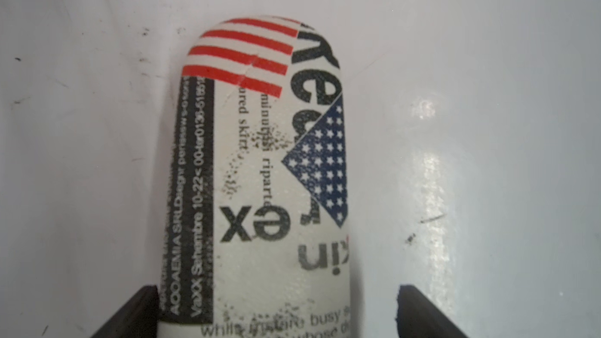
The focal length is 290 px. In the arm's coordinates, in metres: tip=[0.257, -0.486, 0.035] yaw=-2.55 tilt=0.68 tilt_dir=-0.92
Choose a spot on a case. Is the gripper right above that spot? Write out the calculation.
Case: pixel (264, 179)
Spot straight below the gripper: (279, 304)
Gap right in the picture ≈ -0.004 m
Gap up in the picture ≈ 0.037 m
Picture right, in the arm's axes = (cos(yaw), sin(yaw)) = (cos(-2.55), sin(-2.55)) = (-0.830, -0.558)
Picture up, in the arm's axes = (-sin(yaw), cos(yaw)) = (0.558, -0.830)
Move = gap right × picture right + gap up × picture up = -0.004 × (-0.830, -0.558) + 0.037 × (0.558, -0.830) = (0.024, -0.028) m
Target = tip + move = (0.257, -0.486) + (0.024, -0.028) = (0.281, -0.514) m
Length of the move = √(0.024² + (-0.028)²) = 0.037 m
Lined up (within 0.02 m)? 0.037 ≥ 0.02, so no
